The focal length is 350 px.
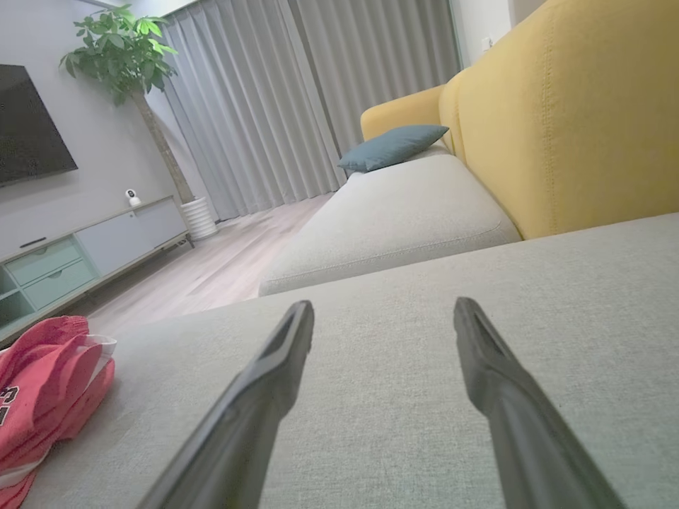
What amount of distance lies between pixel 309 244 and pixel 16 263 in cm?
201.6

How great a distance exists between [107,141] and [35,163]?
752mm

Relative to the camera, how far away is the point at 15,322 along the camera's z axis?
76.19 inches

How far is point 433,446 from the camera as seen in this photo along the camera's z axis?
0.20 metres

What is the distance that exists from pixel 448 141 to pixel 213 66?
2887 mm

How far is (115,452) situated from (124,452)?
0.01m

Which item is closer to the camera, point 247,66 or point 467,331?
point 467,331

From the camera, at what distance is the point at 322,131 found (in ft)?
12.36

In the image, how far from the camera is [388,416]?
0.760ft

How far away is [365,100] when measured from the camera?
3.60 m

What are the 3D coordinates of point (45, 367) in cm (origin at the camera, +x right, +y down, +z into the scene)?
(-26.8, 10.4, 33.2)

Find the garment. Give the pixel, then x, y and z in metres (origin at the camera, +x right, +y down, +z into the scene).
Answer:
[3, 417], at (-0.293, 0.142, 0.312)

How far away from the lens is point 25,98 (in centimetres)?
249.0

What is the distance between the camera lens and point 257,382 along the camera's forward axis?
79 millimetres

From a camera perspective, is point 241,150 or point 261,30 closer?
point 261,30

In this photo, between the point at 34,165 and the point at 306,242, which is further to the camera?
the point at 34,165

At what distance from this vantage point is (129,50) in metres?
3.01

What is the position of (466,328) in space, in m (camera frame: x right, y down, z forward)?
(0.035, 0.020, 0.091)
